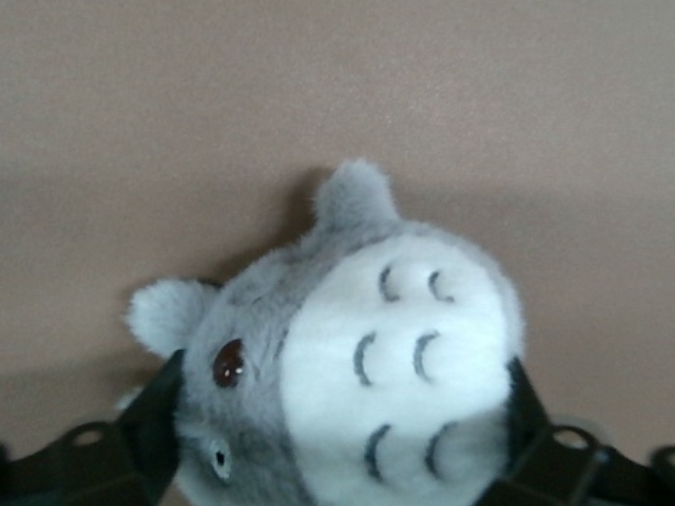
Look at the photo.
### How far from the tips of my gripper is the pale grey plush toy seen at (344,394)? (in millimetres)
54 mm

